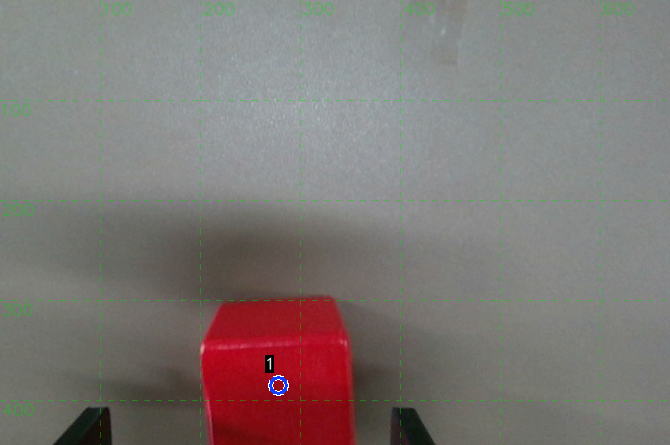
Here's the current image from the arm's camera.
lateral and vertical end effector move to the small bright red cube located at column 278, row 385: Right 0.4 inches / up 0.6 inches.
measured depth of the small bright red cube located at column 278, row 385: 6.1 inches.
